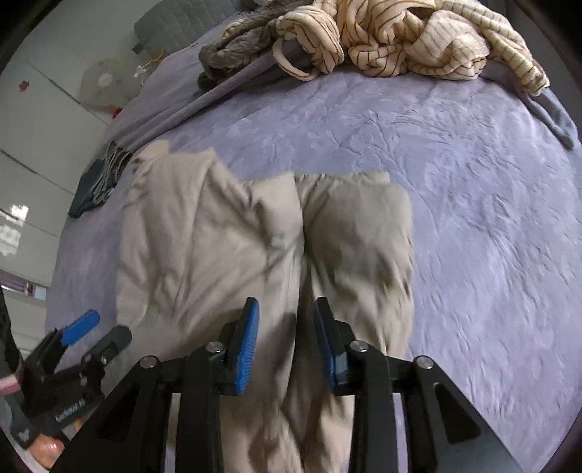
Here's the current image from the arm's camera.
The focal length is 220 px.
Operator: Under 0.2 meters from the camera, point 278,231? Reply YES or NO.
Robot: YES.
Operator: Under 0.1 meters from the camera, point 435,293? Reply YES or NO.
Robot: NO.
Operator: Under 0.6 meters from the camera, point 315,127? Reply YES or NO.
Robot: YES.
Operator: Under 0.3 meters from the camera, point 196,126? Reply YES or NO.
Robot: NO.
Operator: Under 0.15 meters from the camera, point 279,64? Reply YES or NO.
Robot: NO.
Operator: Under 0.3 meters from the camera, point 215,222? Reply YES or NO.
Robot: YES.
